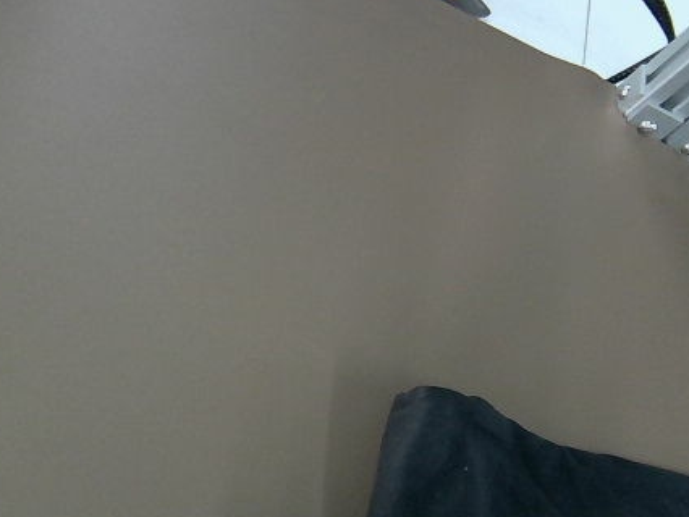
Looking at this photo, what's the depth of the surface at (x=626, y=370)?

Approx. 38.7 centimetres.

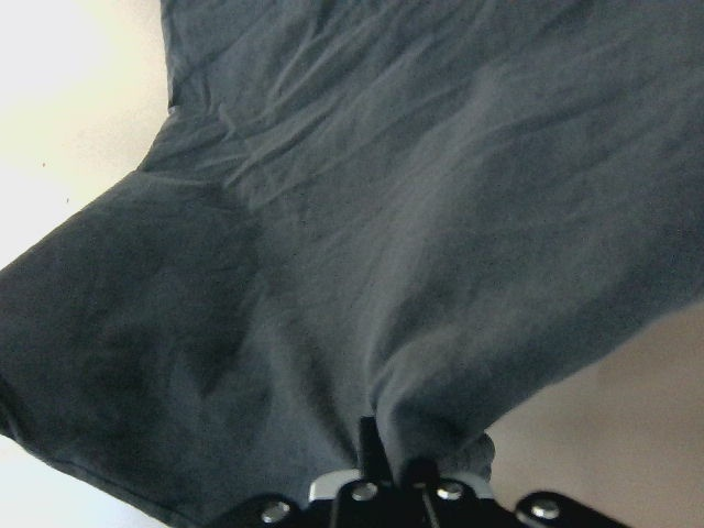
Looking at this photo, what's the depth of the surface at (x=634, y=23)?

Approx. 19.0 centimetres.

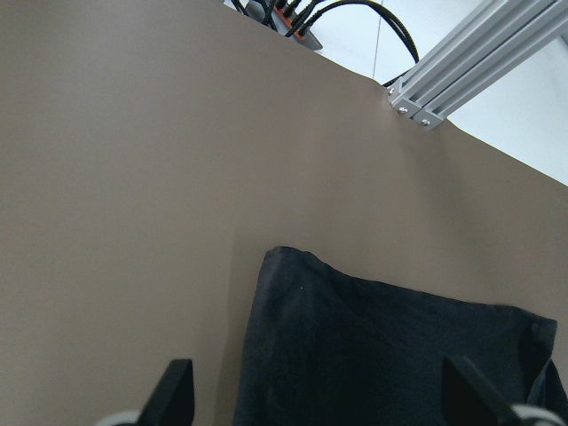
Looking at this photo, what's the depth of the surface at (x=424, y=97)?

Approx. 47.5 centimetres.

